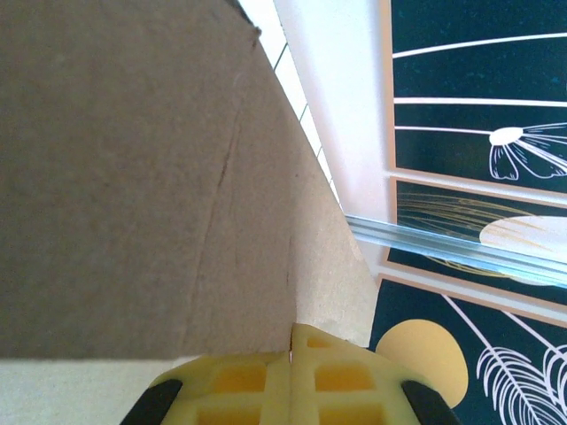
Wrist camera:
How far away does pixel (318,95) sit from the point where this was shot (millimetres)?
471 millimetres.

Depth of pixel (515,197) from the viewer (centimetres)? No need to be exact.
54 centimetres.

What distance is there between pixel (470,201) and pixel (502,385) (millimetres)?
368 millimetres.

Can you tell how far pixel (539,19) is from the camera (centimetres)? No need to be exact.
29 centimetres.

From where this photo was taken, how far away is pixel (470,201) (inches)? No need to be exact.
23 inches.

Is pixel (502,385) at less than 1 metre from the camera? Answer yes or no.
Yes.

